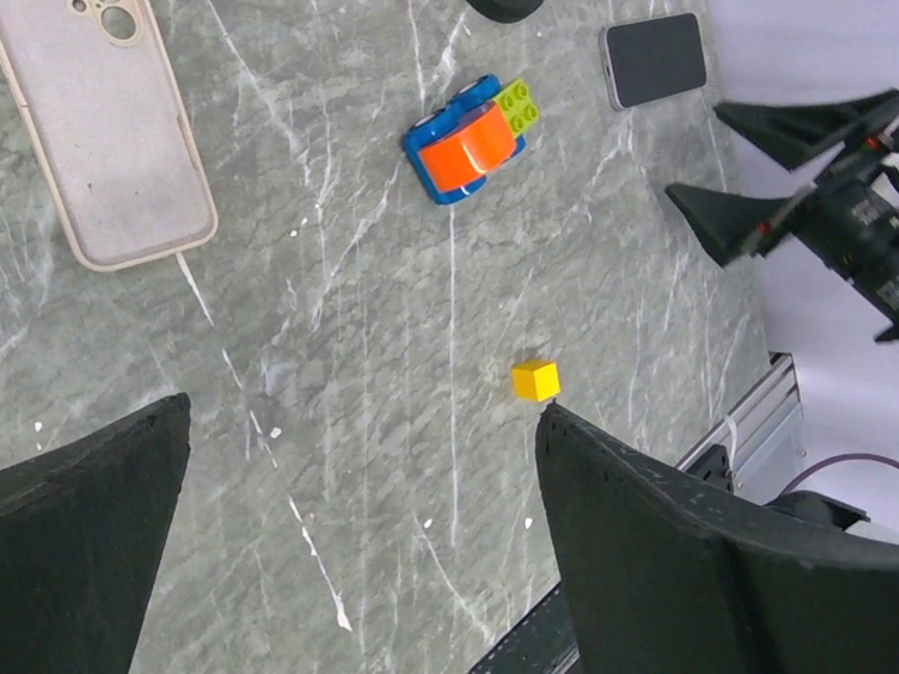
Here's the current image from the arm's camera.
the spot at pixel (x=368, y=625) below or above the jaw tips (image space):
below
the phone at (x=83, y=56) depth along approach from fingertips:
21.6 centimeters
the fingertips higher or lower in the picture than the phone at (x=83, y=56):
lower
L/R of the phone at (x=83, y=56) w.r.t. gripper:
left
